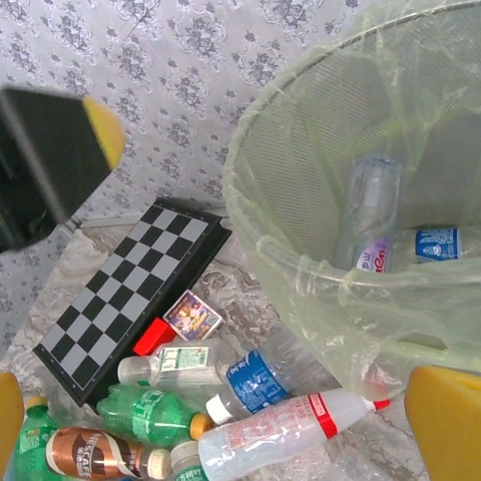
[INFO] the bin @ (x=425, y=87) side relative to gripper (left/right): right
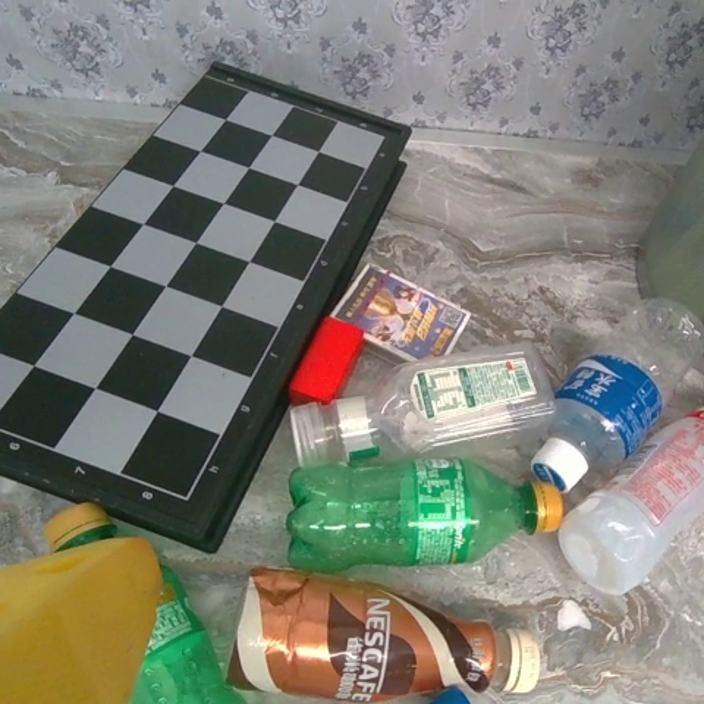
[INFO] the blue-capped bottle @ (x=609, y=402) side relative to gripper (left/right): right
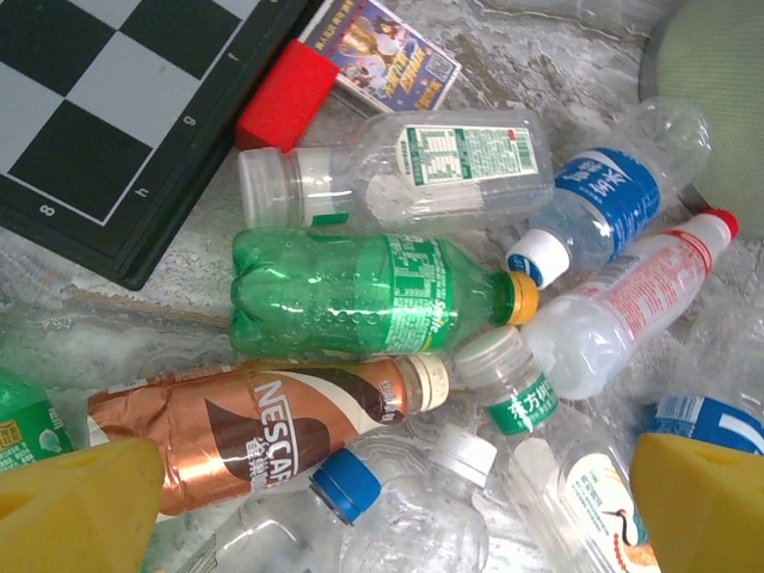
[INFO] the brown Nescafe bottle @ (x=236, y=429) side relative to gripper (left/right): left
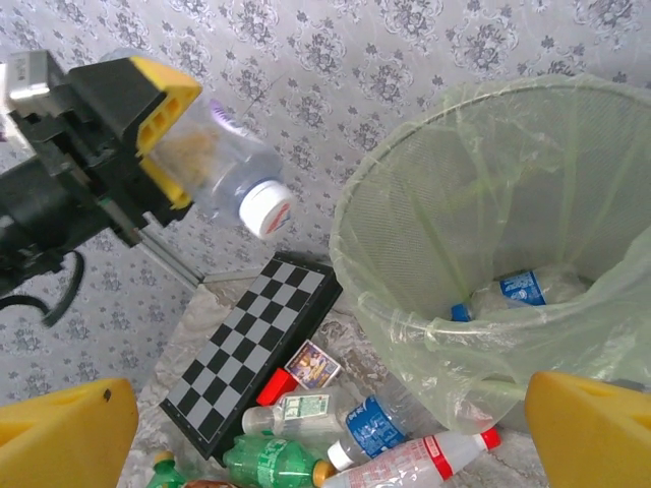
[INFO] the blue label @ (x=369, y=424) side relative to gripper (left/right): right
